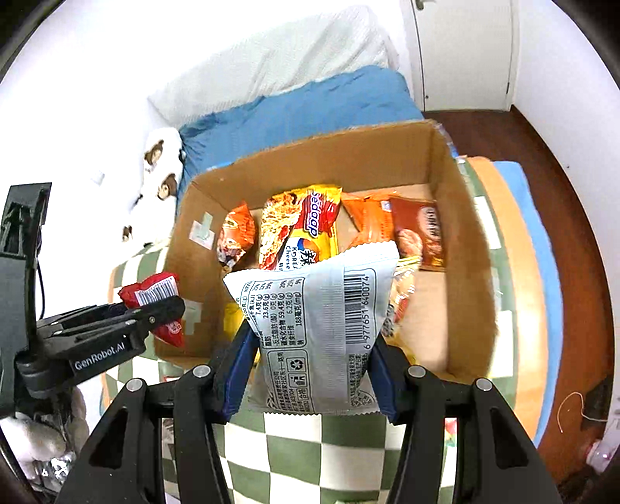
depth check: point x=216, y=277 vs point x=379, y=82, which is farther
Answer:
point x=379, y=82
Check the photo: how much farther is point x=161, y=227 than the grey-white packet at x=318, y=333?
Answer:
about 0.977 m
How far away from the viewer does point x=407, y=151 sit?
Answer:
about 0.251 m
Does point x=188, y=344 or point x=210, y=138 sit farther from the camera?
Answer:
point x=210, y=138
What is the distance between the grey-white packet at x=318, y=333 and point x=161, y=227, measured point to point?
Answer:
about 1.264 m
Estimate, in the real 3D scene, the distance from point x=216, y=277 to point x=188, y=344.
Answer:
about 0.119 m
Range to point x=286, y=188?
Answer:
about 0.338 m
